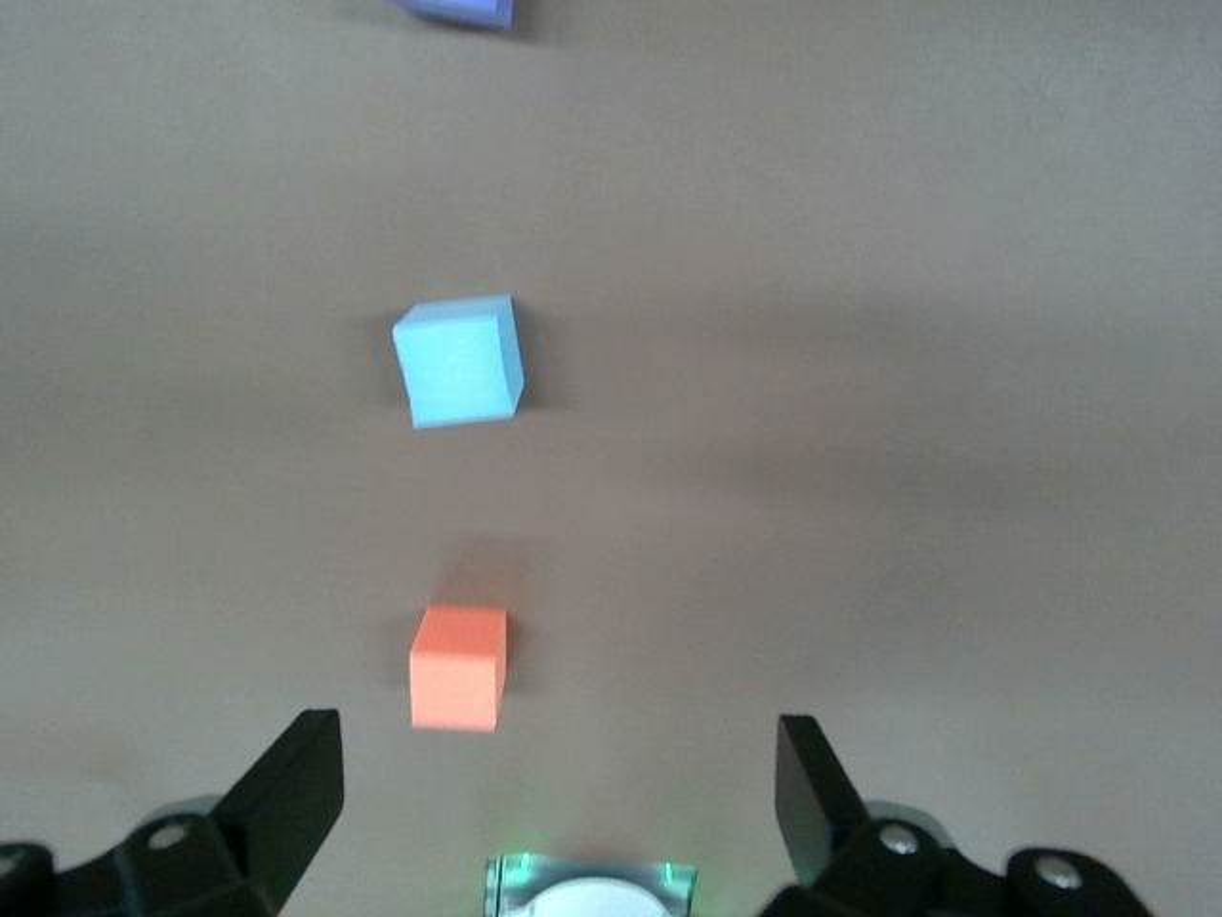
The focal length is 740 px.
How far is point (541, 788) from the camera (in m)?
0.635
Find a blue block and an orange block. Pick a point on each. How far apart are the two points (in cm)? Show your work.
Blue block: pixel (461, 358), depth ≈ 42.0 cm
Orange block: pixel (455, 660), depth ≈ 51.1 cm
Offset in the image plane ≈ 19.7 cm
Depth offset = 51.1 - 42.0 = 9.1 cm
Distance = sqrt(offset in the image plane^2 + depth offset^2) = sqrt(19.7^2 + 9.1^2) = 21.7 cm
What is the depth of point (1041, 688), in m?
0.596
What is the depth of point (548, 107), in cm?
42.6
